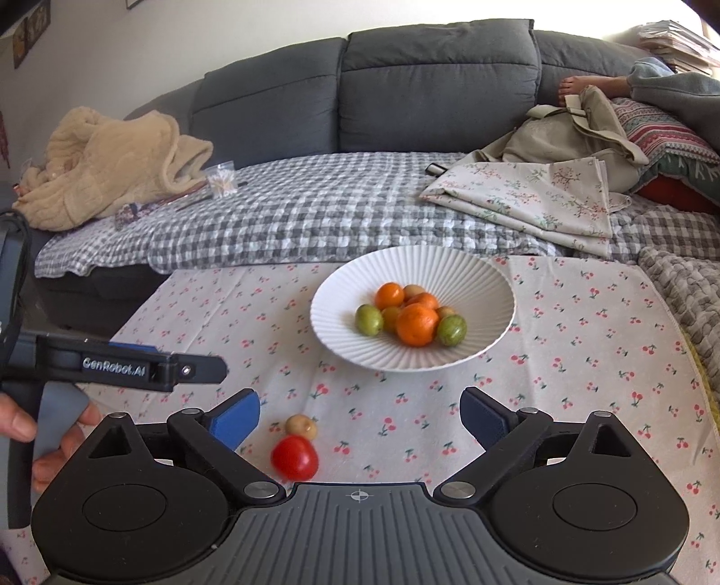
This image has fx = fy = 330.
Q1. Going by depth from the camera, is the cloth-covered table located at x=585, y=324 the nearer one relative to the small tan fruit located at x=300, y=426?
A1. No

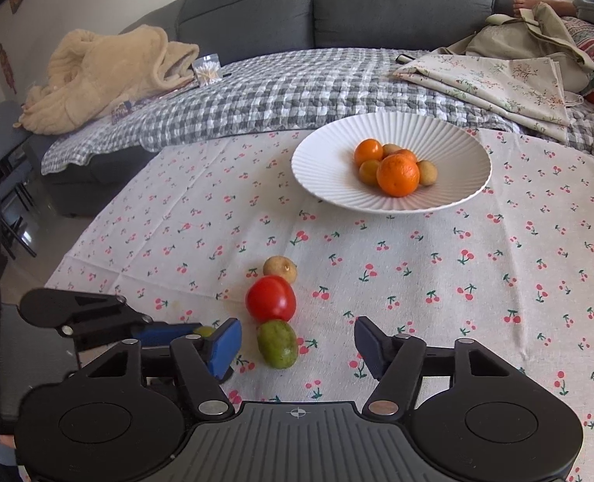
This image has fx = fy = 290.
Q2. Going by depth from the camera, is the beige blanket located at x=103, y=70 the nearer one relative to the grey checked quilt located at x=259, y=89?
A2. No

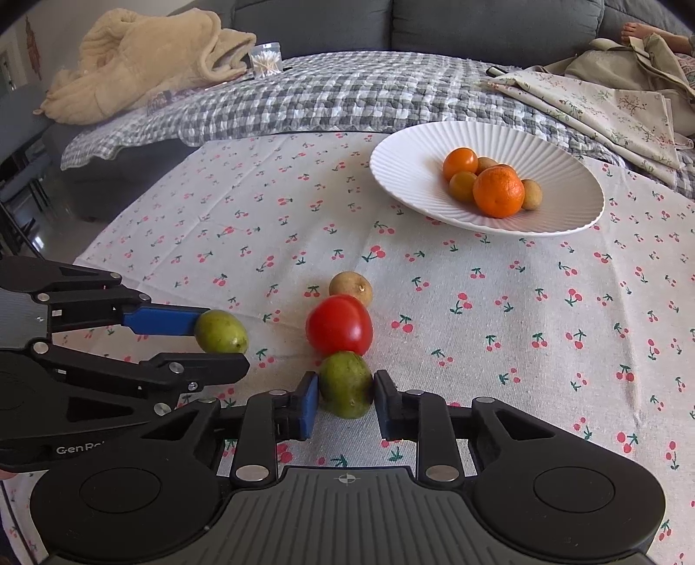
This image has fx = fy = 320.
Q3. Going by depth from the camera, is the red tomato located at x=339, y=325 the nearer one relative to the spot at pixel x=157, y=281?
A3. Yes

